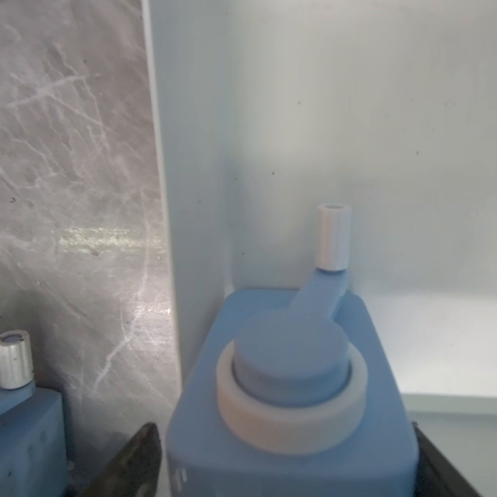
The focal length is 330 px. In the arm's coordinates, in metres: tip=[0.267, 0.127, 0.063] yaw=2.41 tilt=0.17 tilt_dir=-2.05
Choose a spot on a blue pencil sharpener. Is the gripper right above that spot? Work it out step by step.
Blue pencil sharpener: pixel (291, 373)
Spot straight below the gripper: (286, 342)
Offset right in the image: about 0.003 m
Offset up in the image: about 0.035 m, ignoring height (the point only appears below the landing spot because of the viewpoint)
Image right, in the arm's axes = (cos(yaw), sin(yaw)) = (cos(2.41), sin(2.41)) = (-0.744, 0.668)
Image up, in the arm's axes = (-sin(yaw), cos(yaw)) = (-0.668, -0.744)
Move = offset right * image right + offset up * image up = 0.003 * (-0.744, 0.668) + 0.035 * (-0.668, -0.744) = (-0.026, -0.024) m
Target = tip + move = (0.267, 0.127) + (-0.026, -0.024) = (0.241, 0.103) m
Length of the move = sqrt((-0.026)^2 + (-0.024)^2) = 0.035 m
Lined up (within 0.02 m)? 0.035 >= 0.02, so no
